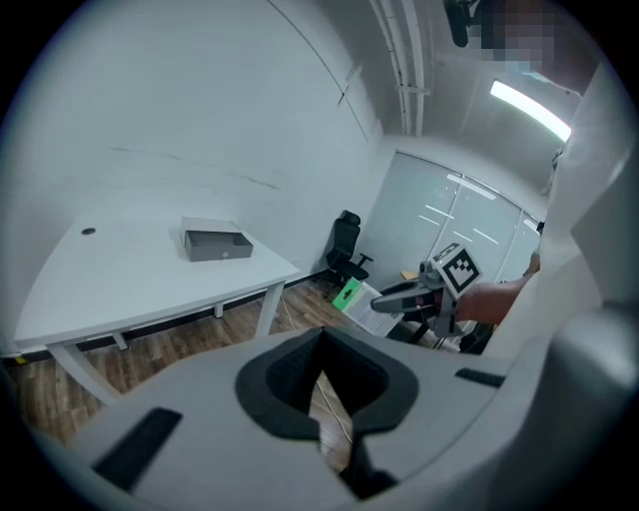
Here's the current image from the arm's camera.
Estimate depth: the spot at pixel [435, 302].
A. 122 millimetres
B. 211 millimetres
B
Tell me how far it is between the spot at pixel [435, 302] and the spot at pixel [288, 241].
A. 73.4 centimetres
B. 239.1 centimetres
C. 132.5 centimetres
C
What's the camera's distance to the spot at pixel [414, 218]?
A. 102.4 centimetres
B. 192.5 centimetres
B
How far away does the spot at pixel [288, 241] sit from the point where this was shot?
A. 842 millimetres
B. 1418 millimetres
B
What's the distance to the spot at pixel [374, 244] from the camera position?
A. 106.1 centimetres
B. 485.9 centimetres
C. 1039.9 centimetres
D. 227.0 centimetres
D
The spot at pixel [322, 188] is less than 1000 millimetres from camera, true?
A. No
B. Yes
A
